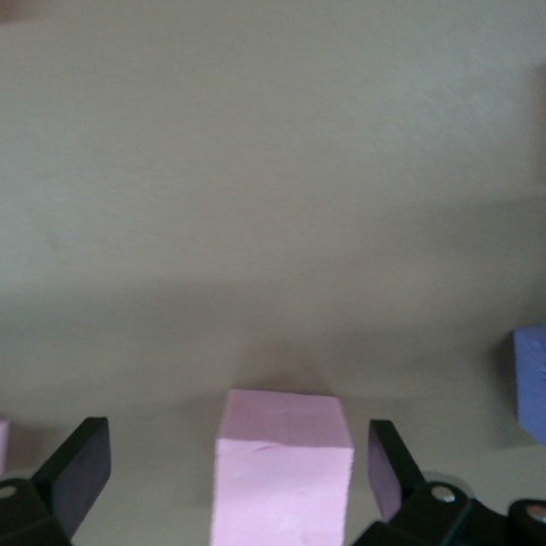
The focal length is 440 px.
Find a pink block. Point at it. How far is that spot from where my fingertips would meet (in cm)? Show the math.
Where the fingertips would meet: pixel (238, 444), depth ≈ 16.4 cm
Pink block: pixel (280, 466), depth ≈ 19.7 cm
Forward = object depth - fingertip depth = 19.7 - 16.4 = 3.3 cm
Right of the fingertips ≈ 1.7 cm
Down from the fingertips ≈ 2.2 cm
Distance = sqrt(forward^2 + right^2 + down^2) = sqrt(3.3^2 + 1.7^2 + 2.2^2) = 4.3 cm
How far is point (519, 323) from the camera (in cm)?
24.9
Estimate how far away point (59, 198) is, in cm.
24.4
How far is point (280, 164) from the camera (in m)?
0.24
